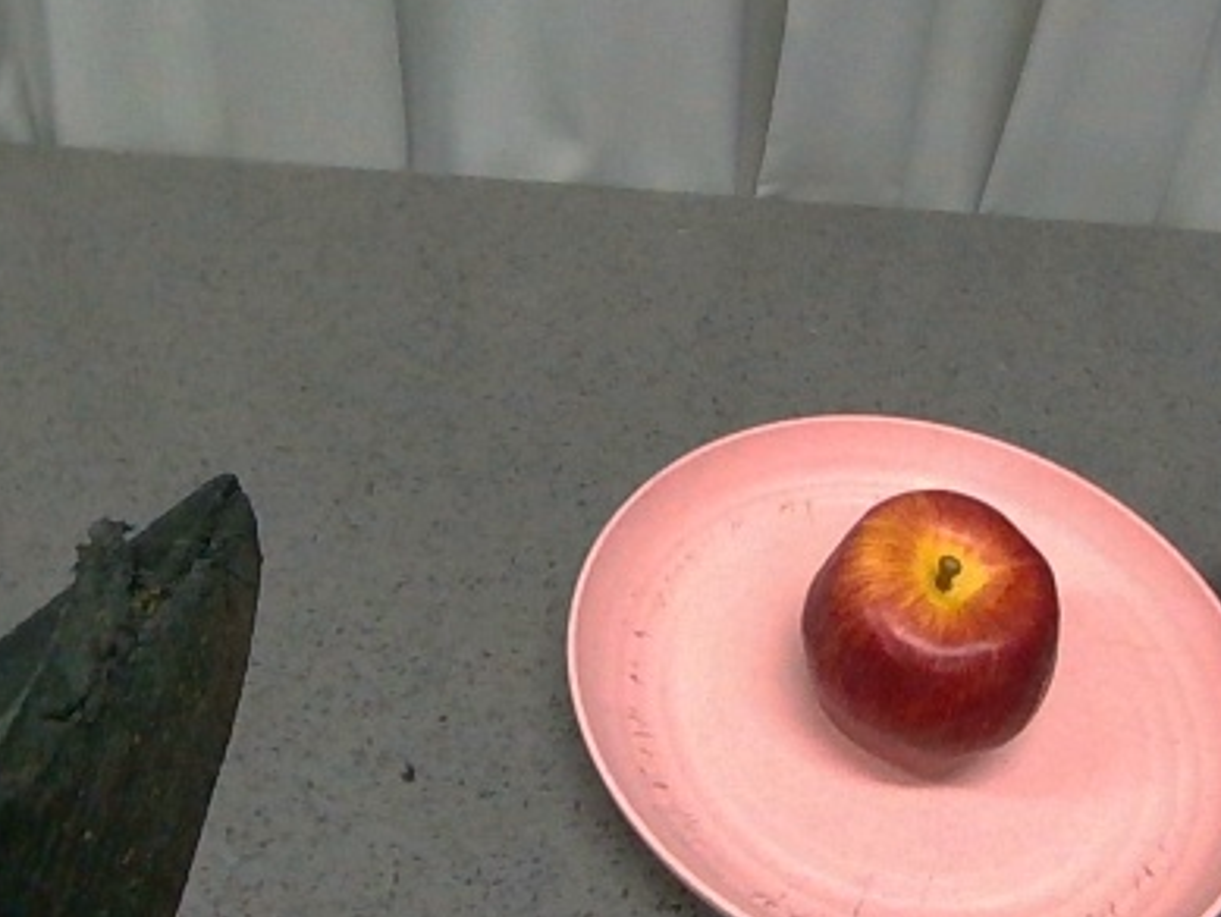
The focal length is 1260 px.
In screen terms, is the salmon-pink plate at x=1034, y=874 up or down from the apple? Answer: down
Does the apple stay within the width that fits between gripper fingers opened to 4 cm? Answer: no
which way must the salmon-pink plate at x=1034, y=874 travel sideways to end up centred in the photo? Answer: left
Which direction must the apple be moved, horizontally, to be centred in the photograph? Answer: left
